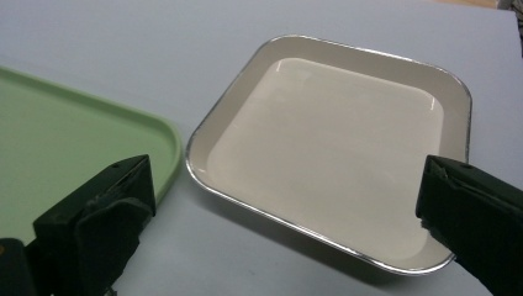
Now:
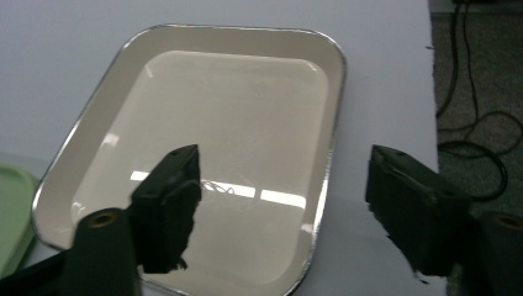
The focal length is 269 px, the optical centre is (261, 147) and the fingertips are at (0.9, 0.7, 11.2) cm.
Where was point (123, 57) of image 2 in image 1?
[261, 54]
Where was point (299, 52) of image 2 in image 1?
[420, 82]
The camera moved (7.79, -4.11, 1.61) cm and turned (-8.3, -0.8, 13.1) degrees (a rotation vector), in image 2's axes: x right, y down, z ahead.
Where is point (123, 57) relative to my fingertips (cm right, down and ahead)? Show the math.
Match in image 1: (261, 54)
Lens distortion: small
Without the rotation = (261, 54) rotated by (8.3, 0.8, -13.1) degrees = (238, 10)
Parallax in x = 238 − 123 = 115 px
Pixels from centre = 238 − 261 = -23 px
Depth = (focal length × move right − pixels from centre × move ahead) ÷ parallax = (269 × 7.79 − (-23) × 1.61) ÷ 115 = (2095.51 − (-37.03)) ÷ 115 = 2132.54 ÷ 115 = 18.5 cm
Right of the camera = (x − centre x) × depth ÷ focal length = (123 − 261) × 18.5 ÷ 269 = -9.5 cm
Down from the camera = (y − centre y) × depth ÷ focal length = (57 − 147) × 18.5 ÷ 269 = -6.2 cm
Offset = (right, down, depth) − fingertips = (-9.5, -6.2, 18.5) − (0.9, 0.7, 11.2) = (-10.4, -6.9, 7.3) cm
Would closing now pinch that exact spot? no
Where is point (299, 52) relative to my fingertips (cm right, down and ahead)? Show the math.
Match in image 1: (420, 82)
Lens distortion: small
Without the rotation = (420, 82) rotated by (8.3, 0.8, -13.1) degrees = (410, 1)
Parallax in x = 410 − 299 = 111 px
Pixels from centre = 410 − 261 = 149 px
Depth = (focal length × move right − pixels from centre × move ahead) ÷ parallax = (269 × 7.79 − 149 × 1.61) ÷ 111 = (2095.51 − 239.89) ÷ 111 = 1855.62 ÷ 111 = 16.7 cm
Right of the camera = (x − centre x) × depth ÷ focal length = (299 − 261) × 16.7 ÷ 269 = 2.4 cm
Down from the camera = (y − centre y) × depth ÷ focal length = (52 − 147) × 16.7 ÷ 269 = -5.9 cm
Offset = (right, down, depth) − fingertips = (2.4, -5.9, 16.7) − (0.9, 0.7, 11.2) = (1.5, -6.6, 5.5) cm
Would closing now pinch that exact spot? no
